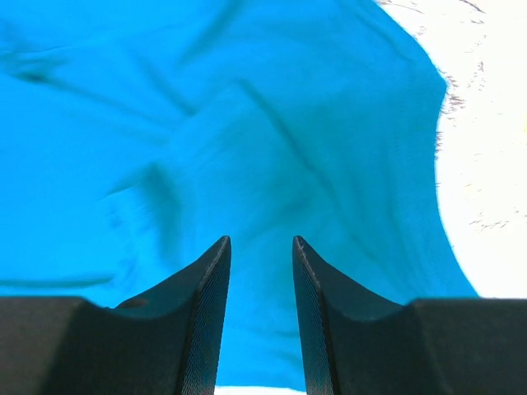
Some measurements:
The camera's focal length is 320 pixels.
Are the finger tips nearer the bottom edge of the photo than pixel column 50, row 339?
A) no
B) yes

A) no

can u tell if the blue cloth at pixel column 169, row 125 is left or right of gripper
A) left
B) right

A) left

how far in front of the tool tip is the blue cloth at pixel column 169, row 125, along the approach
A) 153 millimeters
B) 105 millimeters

B) 105 millimeters

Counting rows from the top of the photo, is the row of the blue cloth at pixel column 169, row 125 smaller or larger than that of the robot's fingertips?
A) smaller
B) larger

A) smaller

